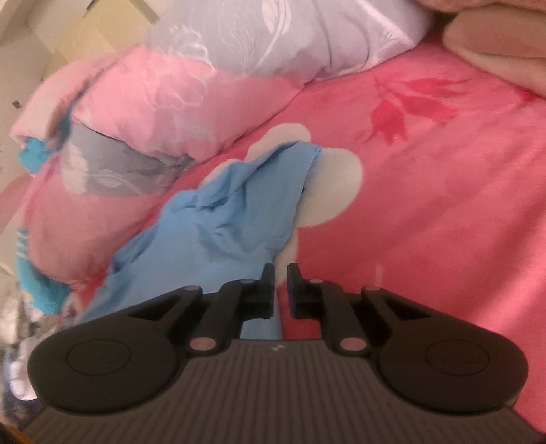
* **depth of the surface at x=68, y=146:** 13.3 in
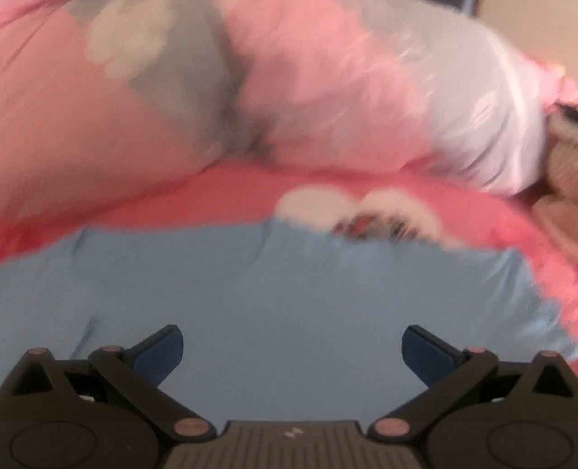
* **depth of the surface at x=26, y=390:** 2.5 in
